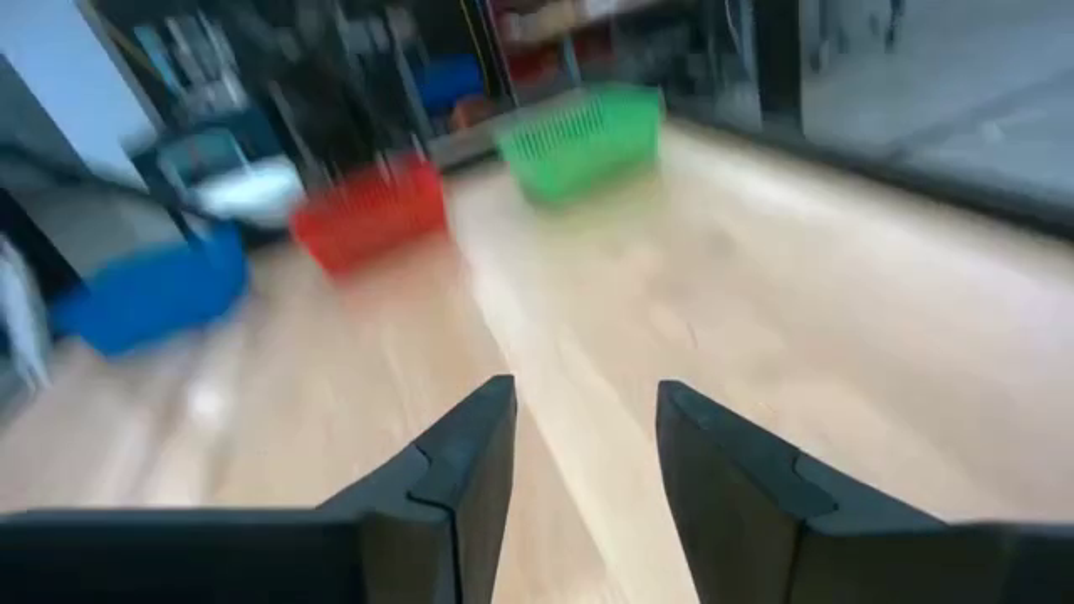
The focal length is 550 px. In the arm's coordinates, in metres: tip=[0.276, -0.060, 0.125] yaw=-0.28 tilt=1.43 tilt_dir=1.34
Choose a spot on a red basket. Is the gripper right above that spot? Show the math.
Red basket: pixel (400, 212)
Going straight down, the gripper lands: below the picture
Offset right in the picture ≈ -0.169 m
Offset up in the picture ≈ 0.410 m
Picture right, in the arm's axes = (cos(yaw), sin(yaw)) = (cos(-0.28), sin(-0.28)) = (0.961, -0.276)
Picture up, in the arm's axes = (-sin(yaw), cos(yaw)) = (0.276, 0.961)
Move = offset right × picture right + offset up × picture up = -0.169 × (0.961, -0.276) + 0.410 × (0.276, 0.961) = (-0.049, 0.441) m
Goal = tip + move = (0.276, -0.060) + (-0.049, 0.441) = (0.227, 0.381) m
Length of the move = √((-0.049)² + 0.441²) = 0.444 m
Lined up (within 0.02 m)? 0.444 ≥ 0.02, so no
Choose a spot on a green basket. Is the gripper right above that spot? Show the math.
Green basket: pixel (554, 170)
Going straight down, the gripper lands: below the picture
Offset right in the picture ≈ -0.018 m
Offset up in the picture ≈ 0.424 m
Picture right, in the arm's axes = (cos(yaw), sin(yaw)) = (cos(-0.28), sin(-0.28)) = (0.961, -0.276)
Picture up, in the arm's axes = (-sin(yaw), cos(yaw)) = (0.276, 0.961)
Move = offset right × picture right + offset up × picture up = -0.018 × (0.961, -0.276) + 0.424 × (0.276, 0.961) = (0.100, 0.412) m
Goal = tip + move = (0.276, -0.060) + (0.100, 0.412) = (0.376, 0.352) m
Length of the move = √(0.100² + 0.412²) = 0.424 m
Lined up (within 0.02 m)? 0.424 ≥ 0.02, so no
